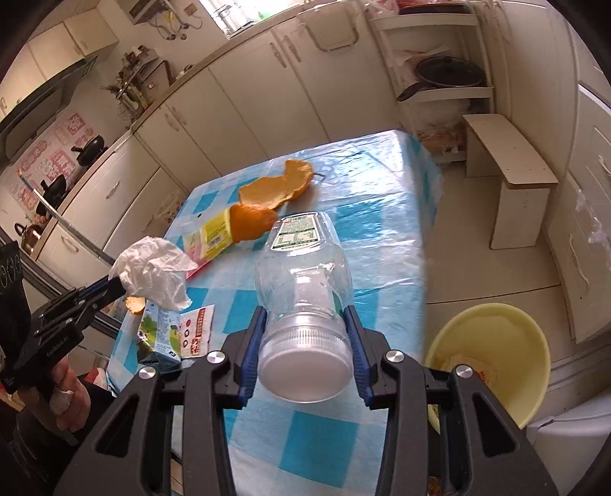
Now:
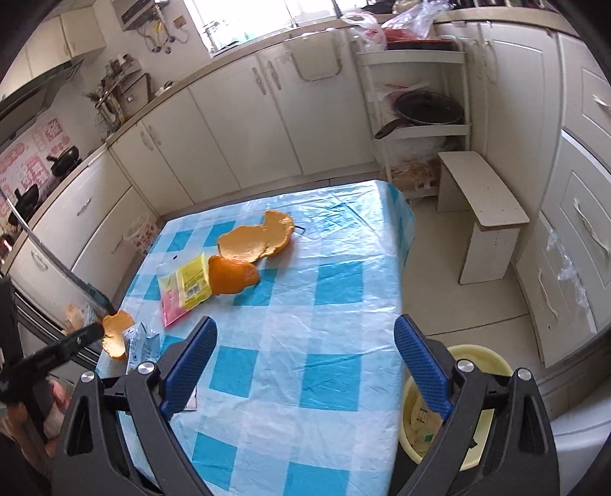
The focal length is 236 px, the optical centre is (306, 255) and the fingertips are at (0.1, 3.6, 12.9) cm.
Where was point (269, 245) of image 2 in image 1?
[289, 192]
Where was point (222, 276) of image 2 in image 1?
[242, 223]
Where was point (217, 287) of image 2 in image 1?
[237, 234]
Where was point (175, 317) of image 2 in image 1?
[196, 268]
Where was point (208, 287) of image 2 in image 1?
[229, 236]
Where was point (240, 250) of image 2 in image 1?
[261, 200]
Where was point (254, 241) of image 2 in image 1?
[275, 191]
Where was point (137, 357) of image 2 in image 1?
[154, 305]
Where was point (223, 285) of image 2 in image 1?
[243, 231]
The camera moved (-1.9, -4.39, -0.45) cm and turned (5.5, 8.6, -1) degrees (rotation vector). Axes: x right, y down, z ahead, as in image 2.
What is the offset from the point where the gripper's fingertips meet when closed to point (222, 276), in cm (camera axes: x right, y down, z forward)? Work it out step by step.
In image 1: (242, 223)
Lens distortion: too large to triangulate
Depth by eye ≈ 29.4 cm
Right of the camera ≈ -11.0 cm
Down from the camera ≈ 2.8 cm
From the fingertips = (right, down, depth) - fingertips = (-11.0, 2.8, 29.4) - (0.1, 3.6, 12.9) = (-11.1, -0.8, 16.5) cm
Between the fingers? no
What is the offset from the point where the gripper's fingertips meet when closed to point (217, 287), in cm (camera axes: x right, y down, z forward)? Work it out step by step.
In image 1: (237, 234)
Lens distortion: too large to triangulate
Depth by eye ≈ 29.9 cm
Right of the camera ≈ -11.9 cm
Down from the camera ≈ 4.4 cm
From the fingertips = (right, down, depth) - fingertips = (-11.9, 4.4, 29.9) - (0.1, 3.6, 12.9) = (-12.0, 0.8, 17.0) cm
Between the fingers? no
